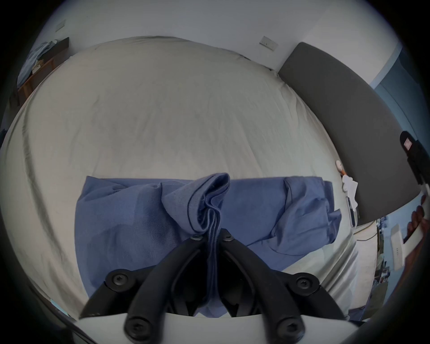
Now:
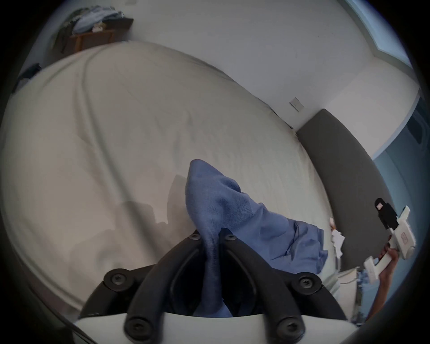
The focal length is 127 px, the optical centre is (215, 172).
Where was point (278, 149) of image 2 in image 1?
[240, 87]
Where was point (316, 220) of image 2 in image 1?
[317, 166]
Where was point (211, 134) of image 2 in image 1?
[116, 101]
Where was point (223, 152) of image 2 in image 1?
[125, 114]
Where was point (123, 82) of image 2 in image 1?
[50, 102]
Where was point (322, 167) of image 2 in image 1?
[316, 103]
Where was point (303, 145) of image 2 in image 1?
[288, 85]
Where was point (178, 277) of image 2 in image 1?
on the gripper
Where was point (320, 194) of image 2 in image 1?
[319, 133]
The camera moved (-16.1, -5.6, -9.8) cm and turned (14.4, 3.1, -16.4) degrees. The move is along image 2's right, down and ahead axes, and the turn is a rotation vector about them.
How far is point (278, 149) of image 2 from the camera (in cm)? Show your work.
Match in image 1: (240, 87)
Lens distortion: too large to triangulate
Depth by eye ≈ 54.0 cm
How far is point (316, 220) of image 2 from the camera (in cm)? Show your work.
Match in image 1: (317, 166)
Lens distortion: too large to triangulate
Depth by eye ≈ 42.8 cm
